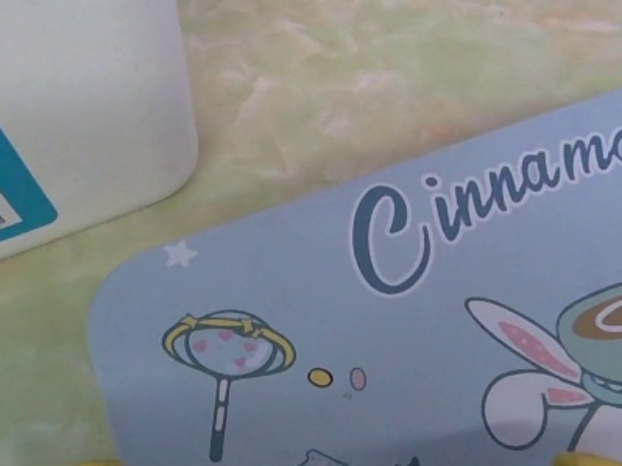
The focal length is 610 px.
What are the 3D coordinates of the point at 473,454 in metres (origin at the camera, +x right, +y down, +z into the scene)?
(0.026, 0.035, 0.094)

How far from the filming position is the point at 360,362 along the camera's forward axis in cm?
10.2

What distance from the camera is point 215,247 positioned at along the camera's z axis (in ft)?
0.375

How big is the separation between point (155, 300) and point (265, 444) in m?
0.033

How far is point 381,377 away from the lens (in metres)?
0.101

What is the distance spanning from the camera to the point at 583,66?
0.246 m

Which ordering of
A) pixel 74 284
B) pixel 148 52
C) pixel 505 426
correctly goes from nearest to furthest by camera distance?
pixel 505 426, pixel 148 52, pixel 74 284

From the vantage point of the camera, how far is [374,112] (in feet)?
0.766

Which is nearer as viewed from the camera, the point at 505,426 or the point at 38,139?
the point at 505,426

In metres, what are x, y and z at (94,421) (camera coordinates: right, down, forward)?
(-0.061, 0.053, 0.172)

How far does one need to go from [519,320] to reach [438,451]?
0.090 feet

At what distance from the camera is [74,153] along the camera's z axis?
0.169 m

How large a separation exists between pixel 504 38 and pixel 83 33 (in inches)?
7.00

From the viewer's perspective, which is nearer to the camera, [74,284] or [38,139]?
[38,139]

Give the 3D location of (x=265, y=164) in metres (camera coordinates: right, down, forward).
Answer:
(-0.016, -0.024, 0.221)

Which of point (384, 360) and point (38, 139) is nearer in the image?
point (384, 360)

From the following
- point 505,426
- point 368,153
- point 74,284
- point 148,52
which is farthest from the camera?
point 368,153

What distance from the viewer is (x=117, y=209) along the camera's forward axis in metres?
0.199

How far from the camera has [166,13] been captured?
153 mm

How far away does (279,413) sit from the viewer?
3.86 inches

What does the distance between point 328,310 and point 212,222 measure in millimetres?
108

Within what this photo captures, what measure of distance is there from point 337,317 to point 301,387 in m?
0.014
